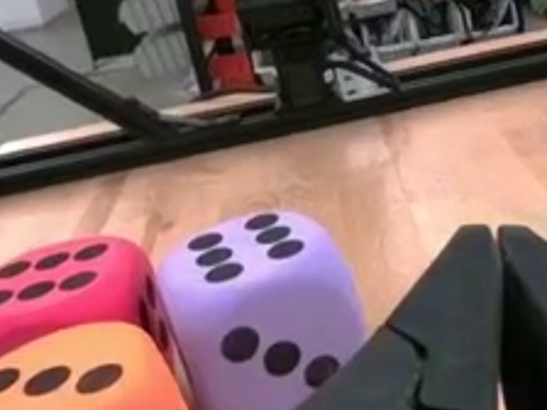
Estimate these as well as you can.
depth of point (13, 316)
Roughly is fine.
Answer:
38 centimeters
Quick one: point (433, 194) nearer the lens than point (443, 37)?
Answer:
Yes
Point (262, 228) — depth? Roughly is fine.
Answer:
39 centimeters
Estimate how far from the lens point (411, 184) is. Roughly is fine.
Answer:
59 centimeters
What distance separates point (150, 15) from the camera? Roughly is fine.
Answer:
286 centimeters
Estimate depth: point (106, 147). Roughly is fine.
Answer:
79 centimeters
